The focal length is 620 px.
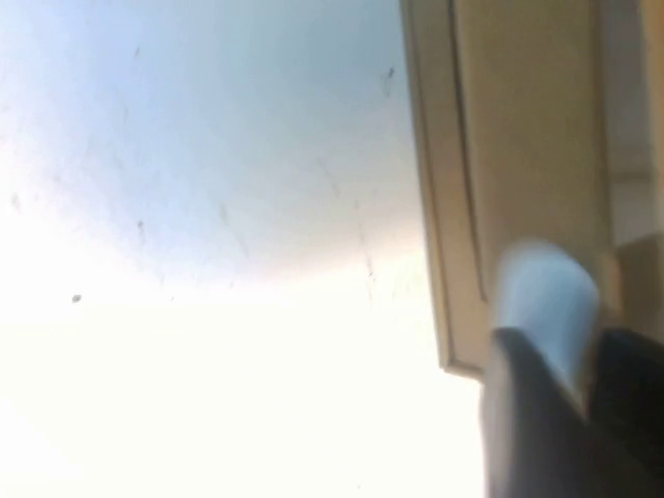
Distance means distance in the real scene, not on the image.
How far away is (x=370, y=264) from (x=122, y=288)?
0.150 meters

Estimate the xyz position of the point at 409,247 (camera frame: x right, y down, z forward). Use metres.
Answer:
(0.052, -0.005, 0.379)

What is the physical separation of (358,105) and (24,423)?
22.3cm

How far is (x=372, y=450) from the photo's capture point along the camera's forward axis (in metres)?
0.361

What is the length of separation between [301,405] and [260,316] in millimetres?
55

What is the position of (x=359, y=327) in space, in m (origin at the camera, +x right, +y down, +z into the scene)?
(0.020, 0.040, 0.350)

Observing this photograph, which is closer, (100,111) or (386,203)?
(100,111)

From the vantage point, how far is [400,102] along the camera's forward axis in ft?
1.206

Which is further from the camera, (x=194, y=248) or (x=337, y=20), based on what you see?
(x=337, y=20)

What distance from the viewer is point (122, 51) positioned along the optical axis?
0.246 m

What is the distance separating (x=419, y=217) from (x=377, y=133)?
6.1cm

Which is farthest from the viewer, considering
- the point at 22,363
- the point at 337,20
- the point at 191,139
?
the point at 337,20

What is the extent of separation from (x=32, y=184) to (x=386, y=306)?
0.205 metres

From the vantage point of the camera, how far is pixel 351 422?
34.7cm

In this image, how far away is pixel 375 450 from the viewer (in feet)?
1.190

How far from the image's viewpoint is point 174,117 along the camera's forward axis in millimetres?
263

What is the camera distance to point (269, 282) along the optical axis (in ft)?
0.993

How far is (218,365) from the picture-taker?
11.16 inches

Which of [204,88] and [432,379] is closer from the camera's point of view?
[204,88]

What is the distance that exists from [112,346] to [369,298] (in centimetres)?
15.3

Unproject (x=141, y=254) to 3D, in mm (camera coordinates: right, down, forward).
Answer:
(-74, -1, 255)

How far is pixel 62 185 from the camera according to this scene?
23.4 centimetres

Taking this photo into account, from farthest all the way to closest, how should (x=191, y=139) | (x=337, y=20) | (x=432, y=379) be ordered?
1. (x=432, y=379)
2. (x=337, y=20)
3. (x=191, y=139)
